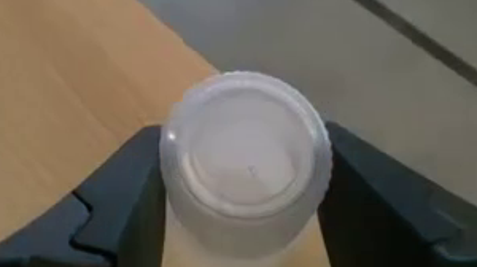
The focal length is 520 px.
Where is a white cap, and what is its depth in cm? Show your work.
Position in the image: (245, 153)
Edge pixels: (188, 232), (299, 93)
Span in the image = √((299 − 188)² + (232 − 93)²) = 178 px
True span ≈ 3.3 cm
Depth = focal length × true span / span in the image = 520 × 3.3 / 178 = 9.6 cm
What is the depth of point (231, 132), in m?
0.093
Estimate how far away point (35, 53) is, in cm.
22.8
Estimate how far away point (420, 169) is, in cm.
140.8
